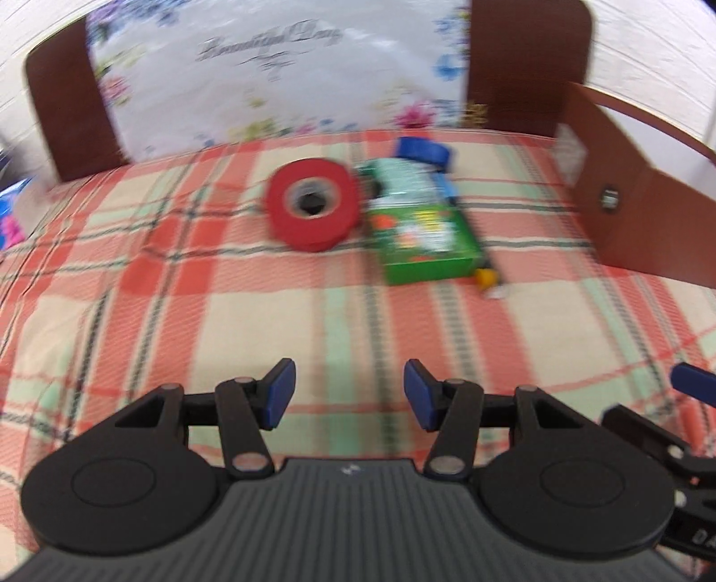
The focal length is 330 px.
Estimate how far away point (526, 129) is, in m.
0.374
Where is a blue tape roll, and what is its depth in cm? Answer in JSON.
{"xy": [424, 150], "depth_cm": 25.3}
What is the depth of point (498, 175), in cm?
29.1
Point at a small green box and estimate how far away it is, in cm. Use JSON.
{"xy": [421, 241], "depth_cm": 20.6}
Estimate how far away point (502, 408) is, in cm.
8.7
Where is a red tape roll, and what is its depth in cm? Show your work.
Position in the image: (312, 201)
Edges: (266, 211), (359, 199)
Span in pixels = sqrt((359 - 266)**2 + (211 - 199)**2) = 94 px
Physical span ~ 6.4 cm
Depth = focal length * physical span / span in pixels = 330 * 6.4 / 94 = 22.5 cm
